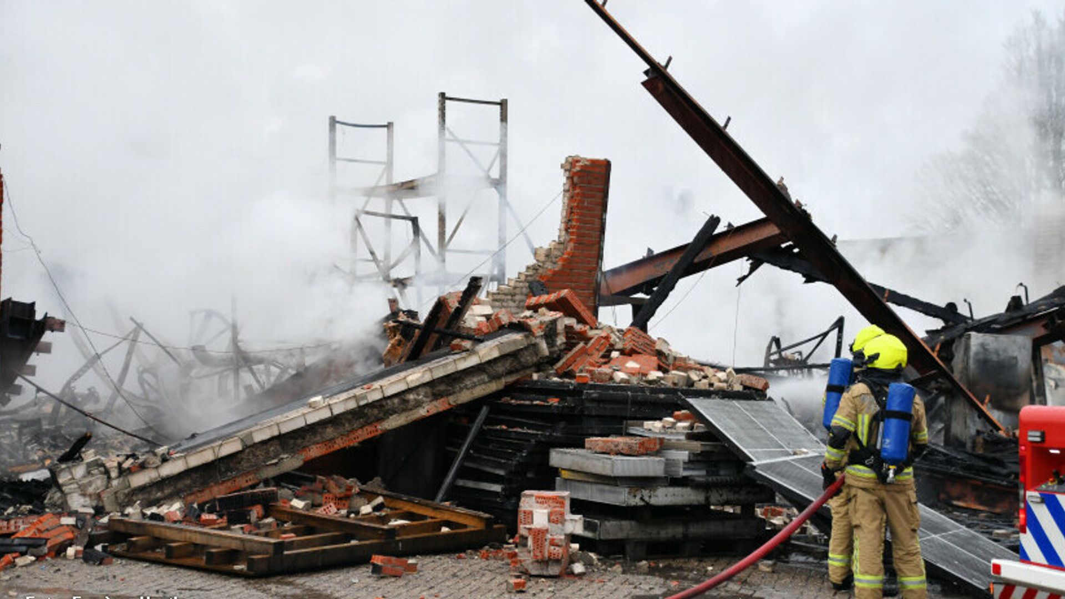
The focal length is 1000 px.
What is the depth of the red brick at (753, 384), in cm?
1018.0
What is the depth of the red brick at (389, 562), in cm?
690.6
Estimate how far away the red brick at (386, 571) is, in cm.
683.6
